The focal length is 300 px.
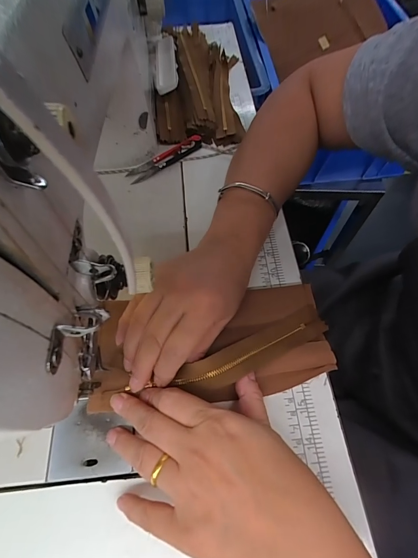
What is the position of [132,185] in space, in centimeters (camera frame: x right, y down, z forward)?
(-9.3, -11.4, 36.4)

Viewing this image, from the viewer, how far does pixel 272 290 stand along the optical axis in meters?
0.297

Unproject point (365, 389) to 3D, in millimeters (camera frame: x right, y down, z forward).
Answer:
(214, 151, 408)

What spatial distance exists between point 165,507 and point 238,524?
5.0cm

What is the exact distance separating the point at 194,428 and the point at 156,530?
0.202ft

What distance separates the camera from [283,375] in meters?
0.255

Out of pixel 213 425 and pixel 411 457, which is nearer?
pixel 213 425

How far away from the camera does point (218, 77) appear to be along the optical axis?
1.467ft

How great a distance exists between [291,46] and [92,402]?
70.1 centimetres

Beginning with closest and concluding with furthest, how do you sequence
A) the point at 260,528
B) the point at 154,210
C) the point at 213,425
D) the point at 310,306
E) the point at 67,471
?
1. the point at 260,528
2. the point at 213,425
3. the point at 67,471
4. the point at 310,306
5. the point at 154,210

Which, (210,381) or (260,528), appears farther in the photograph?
(210,381)

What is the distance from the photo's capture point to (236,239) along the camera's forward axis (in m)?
0.269

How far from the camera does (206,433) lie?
0.629 feet

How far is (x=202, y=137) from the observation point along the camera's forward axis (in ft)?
1.273

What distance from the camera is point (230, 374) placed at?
0.797 ft

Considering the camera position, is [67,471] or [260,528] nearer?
[260,528]

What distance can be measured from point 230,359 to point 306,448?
0.289ft

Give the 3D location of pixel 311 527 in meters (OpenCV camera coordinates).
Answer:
(0.055, 0.134, 0.161)

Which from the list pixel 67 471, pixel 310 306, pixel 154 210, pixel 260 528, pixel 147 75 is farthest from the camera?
pixel 147 75

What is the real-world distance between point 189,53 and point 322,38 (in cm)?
34.4

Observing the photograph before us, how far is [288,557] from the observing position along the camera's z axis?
155mm

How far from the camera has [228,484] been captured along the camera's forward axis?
0.576 feet

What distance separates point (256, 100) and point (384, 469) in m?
0.602
